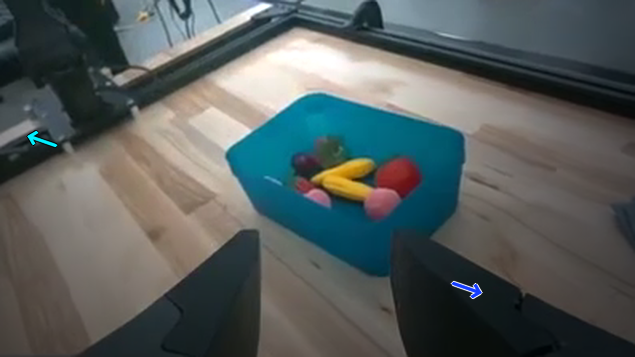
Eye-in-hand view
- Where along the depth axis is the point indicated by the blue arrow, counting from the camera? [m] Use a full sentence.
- The range from the camera to the point indicated by the blue arrow is 0.077 meters.
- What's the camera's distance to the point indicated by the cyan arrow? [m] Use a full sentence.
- Relative to the camera, the point indicated by the cyan arrow sits at a depth of 0.739 meters.
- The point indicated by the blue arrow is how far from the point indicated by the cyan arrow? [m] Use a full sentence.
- Measured in 3D, the distance from the point indicated by the cyan arrow to the point indicated by the blue arrow is 0.806 meters.
